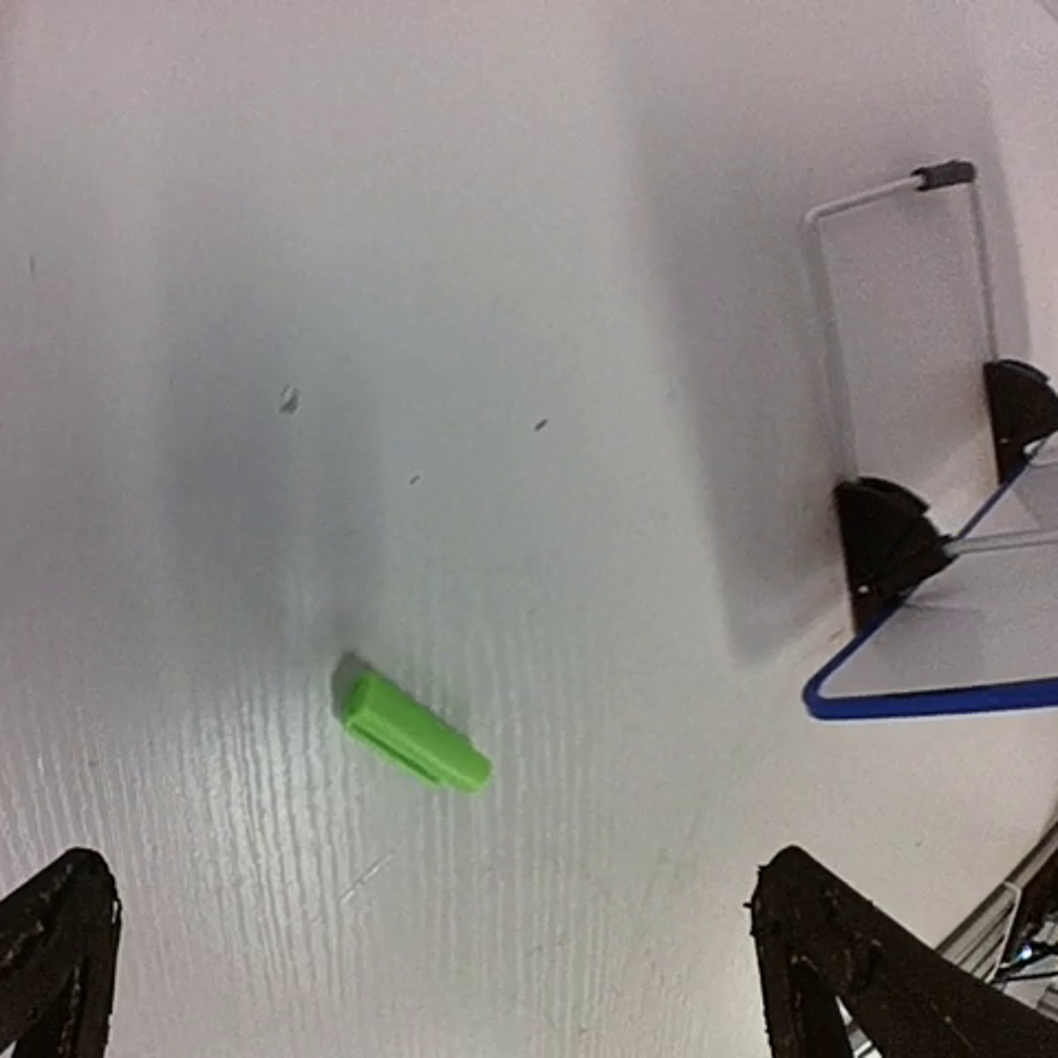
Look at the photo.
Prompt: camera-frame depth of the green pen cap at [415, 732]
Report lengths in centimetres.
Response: 17.5

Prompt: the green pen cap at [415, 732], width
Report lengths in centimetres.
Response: 1.6

